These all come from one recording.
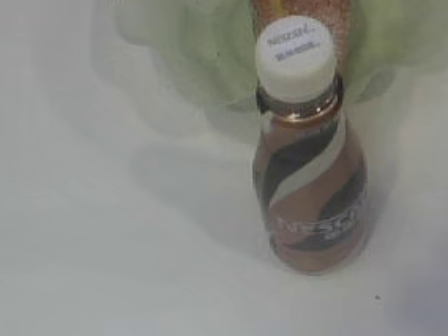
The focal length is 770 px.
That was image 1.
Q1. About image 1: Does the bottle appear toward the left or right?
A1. right

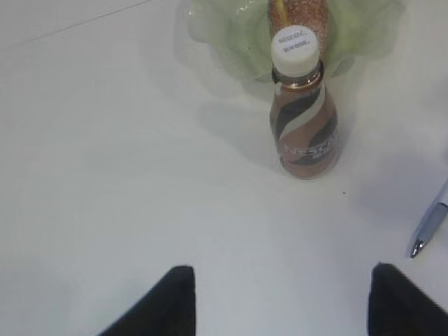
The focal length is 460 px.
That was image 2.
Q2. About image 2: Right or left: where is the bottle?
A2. right

